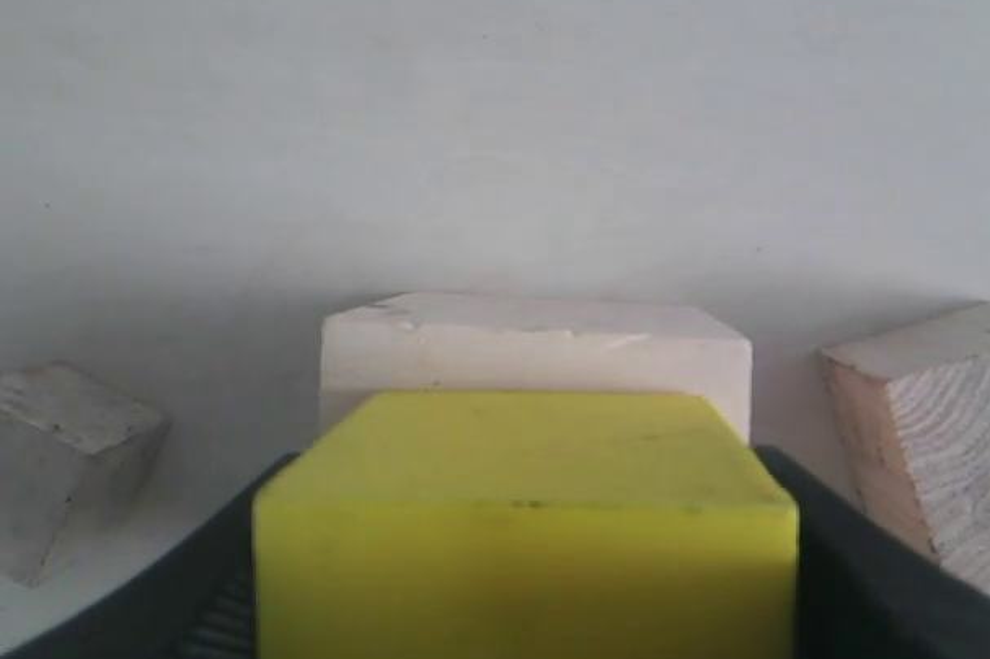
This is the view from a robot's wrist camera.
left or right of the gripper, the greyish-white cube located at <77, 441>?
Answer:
Left
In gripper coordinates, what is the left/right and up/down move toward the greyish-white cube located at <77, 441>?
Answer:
Left by 4.5 in and down by 1.4 in
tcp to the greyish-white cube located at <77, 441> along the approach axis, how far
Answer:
3.2 in
